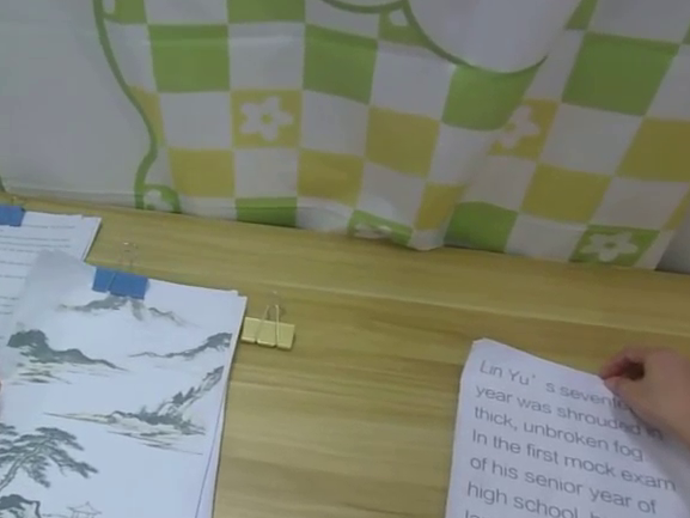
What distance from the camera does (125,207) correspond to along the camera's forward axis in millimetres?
683

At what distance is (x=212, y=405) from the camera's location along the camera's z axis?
0.496 meters

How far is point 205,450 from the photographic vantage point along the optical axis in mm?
466

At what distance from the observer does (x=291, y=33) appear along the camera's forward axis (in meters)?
0.566

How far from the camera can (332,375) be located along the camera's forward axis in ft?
1.815

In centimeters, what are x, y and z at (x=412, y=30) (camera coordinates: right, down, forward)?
(5.5, -21.3, 52.3)

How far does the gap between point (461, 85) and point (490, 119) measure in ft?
0.164

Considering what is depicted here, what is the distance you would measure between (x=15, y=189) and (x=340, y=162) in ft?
1.275

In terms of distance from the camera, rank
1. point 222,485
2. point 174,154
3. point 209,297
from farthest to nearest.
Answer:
point 174,154
point 209,297
point 222,485

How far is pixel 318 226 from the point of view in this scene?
2.316ft

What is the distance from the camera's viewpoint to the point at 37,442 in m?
0.436

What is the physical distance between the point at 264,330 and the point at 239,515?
7.67 inches

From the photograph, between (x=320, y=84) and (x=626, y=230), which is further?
(x=626, y=230)

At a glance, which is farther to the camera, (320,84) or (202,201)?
(202,201)

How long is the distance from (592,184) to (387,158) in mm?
210

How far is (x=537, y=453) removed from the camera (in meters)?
0.520

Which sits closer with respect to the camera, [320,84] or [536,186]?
[320,84]

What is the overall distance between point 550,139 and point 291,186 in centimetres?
27.3

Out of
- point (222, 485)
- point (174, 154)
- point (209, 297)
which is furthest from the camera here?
point (174, 154)

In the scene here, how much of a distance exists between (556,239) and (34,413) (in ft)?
1.895

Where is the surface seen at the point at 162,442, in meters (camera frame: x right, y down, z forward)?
(-0.152, 0.170, 0.465)

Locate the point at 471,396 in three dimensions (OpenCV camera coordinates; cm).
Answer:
(11.5, 14.1, 54.9)

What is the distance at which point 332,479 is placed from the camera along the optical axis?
1.576ft
